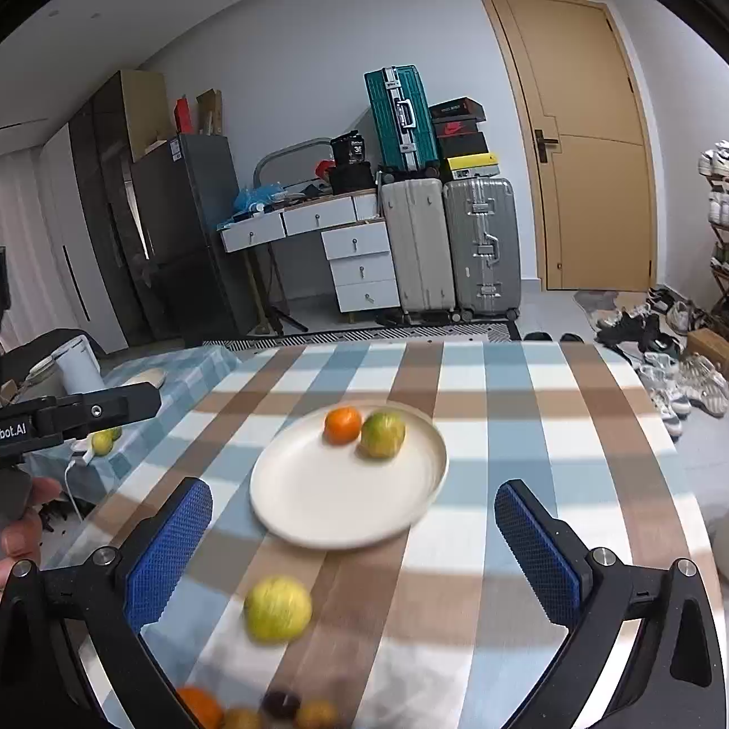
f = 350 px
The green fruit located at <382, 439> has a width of 4.4 cm.
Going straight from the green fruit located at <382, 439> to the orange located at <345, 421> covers 6.1 cm.
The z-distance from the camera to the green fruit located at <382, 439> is 33.3 cm.
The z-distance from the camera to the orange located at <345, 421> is 37.8 cm.
